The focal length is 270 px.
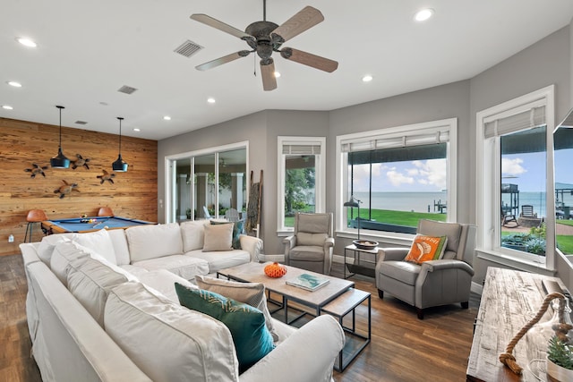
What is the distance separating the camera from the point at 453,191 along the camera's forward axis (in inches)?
148

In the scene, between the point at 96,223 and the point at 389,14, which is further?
the point at 96,223

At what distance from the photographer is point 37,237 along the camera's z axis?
19.1 ft

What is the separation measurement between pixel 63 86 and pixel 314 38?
144 inches

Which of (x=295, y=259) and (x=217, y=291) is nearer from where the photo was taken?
(x=217, y=291)

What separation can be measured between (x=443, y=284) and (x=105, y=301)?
3.00m

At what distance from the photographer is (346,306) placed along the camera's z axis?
2131 millimetres

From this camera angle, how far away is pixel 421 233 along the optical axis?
3.45m

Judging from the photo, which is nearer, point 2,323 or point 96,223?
point 2,323

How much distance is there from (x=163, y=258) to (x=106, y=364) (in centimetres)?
284

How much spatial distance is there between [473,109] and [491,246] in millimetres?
1776

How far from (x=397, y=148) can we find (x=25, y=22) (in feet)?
15.1

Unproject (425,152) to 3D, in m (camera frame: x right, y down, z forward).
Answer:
(2.16, -0.60, 4.18)

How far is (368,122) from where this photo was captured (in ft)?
14.8

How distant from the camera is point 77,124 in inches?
237

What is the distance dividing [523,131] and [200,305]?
3777 mm

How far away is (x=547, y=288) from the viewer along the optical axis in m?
1.81

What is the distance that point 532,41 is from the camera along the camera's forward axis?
269cm

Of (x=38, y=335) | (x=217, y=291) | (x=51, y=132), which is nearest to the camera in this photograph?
(x=217, y=291)

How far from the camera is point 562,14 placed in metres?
2.30

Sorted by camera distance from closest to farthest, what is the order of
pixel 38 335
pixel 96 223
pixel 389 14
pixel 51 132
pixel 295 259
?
1. pixel 38 335
2. pixel 389 14
3. pixel 295 259
4. pixel 96 223
5. pixel 51 132

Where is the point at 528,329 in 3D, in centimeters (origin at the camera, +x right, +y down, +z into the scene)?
(95, 54, 106)

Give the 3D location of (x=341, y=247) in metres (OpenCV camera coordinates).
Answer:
(0.99, 1.01, 4.83)
